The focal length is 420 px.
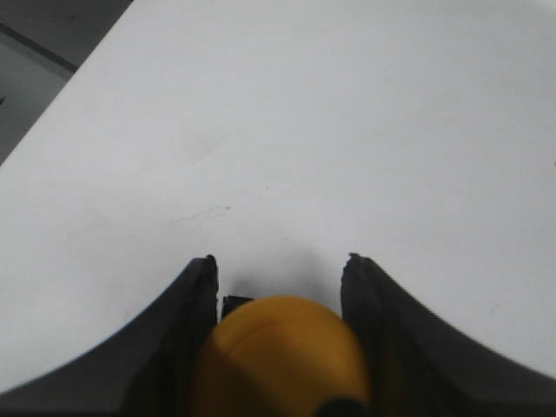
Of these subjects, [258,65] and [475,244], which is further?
[258,65]

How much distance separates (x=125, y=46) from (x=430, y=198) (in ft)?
0.495

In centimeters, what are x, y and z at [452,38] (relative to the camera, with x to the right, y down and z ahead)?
(8.0, -7.0, 19.9)

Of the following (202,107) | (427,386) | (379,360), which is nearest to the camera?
(427,386)

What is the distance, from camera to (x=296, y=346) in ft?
0.319

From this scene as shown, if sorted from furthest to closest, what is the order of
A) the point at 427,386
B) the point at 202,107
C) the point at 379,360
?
1. the point at 202,107
2. the point at 379,360
3. the point at 427,386

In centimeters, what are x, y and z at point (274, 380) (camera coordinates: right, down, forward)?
(-0.1, 4.1, 9.2)

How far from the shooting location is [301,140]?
0.184 metres

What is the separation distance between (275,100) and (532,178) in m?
0.114

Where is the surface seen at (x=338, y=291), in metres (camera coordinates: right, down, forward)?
(0.023, 0.040, 0.167)

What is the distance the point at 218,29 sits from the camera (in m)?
0.199

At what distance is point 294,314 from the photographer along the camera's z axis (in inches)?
4.07

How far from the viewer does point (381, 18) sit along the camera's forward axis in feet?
0.661

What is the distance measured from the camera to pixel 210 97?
0.189 m

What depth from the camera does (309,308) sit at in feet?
0.349

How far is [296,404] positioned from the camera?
8.9 centimetres

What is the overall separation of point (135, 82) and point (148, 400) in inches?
6.01

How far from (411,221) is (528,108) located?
0.076 m

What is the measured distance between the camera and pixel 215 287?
126 mm

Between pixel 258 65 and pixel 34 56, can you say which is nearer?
pixel 258 65

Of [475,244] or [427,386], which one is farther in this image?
[475,244]

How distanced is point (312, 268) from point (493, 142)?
0.096 m

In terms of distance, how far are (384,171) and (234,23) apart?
9.8 centimetres
